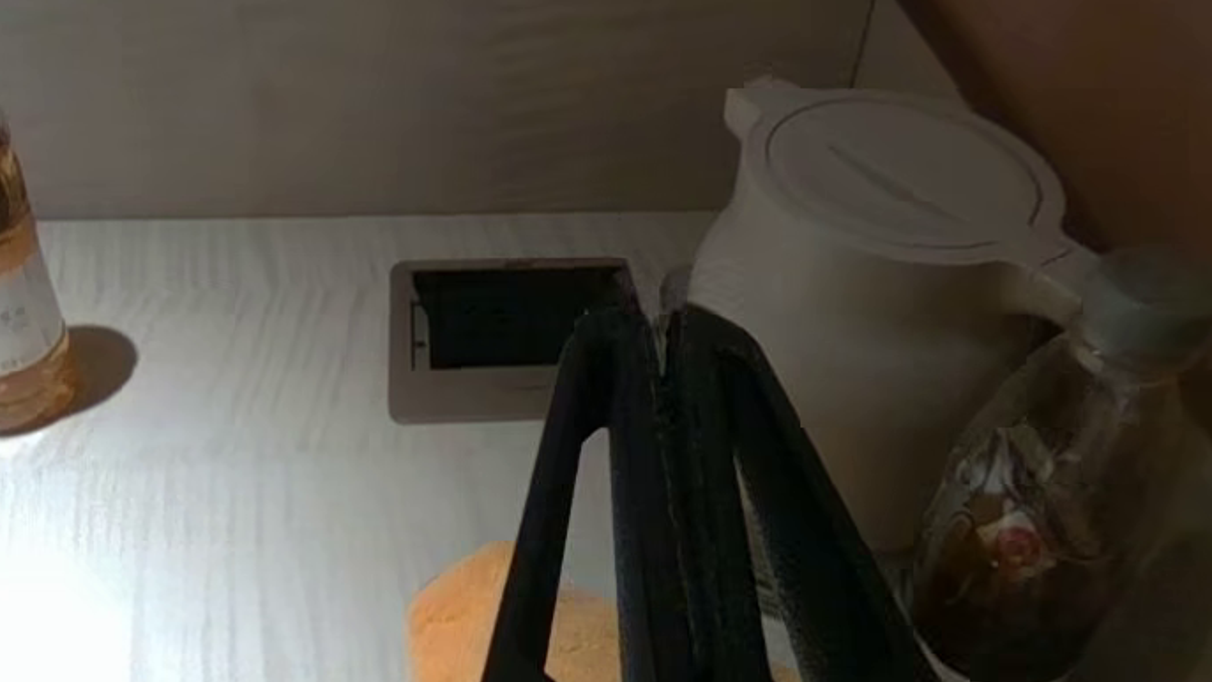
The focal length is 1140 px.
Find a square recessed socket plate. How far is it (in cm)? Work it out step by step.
Location: (483, 311)
Edges: (509, 260), (512, 419)
Apparent span = √((512 - 509)² + (419 - 260)²) = 159 px
Real span ≈ 8.5 cm
Distance = focal length × real span / apparent span = 1140 × 8.5 / 159 = 60.9 cm
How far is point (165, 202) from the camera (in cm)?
67.4
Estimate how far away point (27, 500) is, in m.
0.517
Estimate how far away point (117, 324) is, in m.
0.611
